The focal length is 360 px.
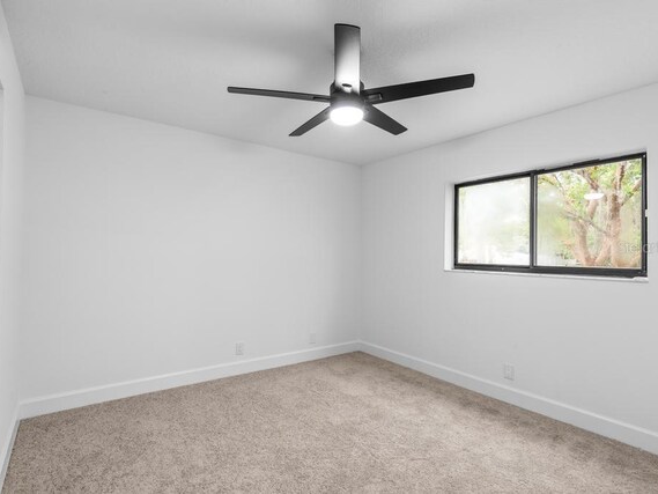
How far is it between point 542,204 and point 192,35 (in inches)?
119

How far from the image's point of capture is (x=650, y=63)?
224 cm

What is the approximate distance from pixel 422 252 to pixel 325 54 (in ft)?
8.02

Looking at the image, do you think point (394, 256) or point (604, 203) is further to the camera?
point (394, 256)

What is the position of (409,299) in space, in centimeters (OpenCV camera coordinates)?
(91, 59, 412)

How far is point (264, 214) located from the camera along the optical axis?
3.93 m

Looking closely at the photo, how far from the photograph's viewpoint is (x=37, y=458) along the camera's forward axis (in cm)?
213

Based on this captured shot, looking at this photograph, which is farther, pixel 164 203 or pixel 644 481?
pixel 164 203

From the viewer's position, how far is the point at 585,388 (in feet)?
9.08

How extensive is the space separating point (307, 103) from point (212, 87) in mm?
713

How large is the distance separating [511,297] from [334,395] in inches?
70.0

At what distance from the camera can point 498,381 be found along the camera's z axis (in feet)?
10.8

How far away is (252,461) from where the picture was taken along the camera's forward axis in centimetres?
220

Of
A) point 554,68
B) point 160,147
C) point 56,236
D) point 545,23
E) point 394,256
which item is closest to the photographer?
point 545,23

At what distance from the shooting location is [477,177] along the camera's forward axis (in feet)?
11.6

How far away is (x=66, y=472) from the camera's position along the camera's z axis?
2017 millimetres

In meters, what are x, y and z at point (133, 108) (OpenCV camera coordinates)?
(-1.60, -1.14, 2.90)

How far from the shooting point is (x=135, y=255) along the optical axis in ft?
10.2

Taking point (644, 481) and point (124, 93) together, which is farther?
point (124, 93)

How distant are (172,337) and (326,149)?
2513 mm

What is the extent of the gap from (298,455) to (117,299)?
1990 millimetres

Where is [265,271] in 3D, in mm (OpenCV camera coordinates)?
(-701, 267, 3943)

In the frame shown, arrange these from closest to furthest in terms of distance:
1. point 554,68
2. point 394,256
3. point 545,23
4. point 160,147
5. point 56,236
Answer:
point 545,23, point 554,68, point 56,236, point 160,147, point 394,256
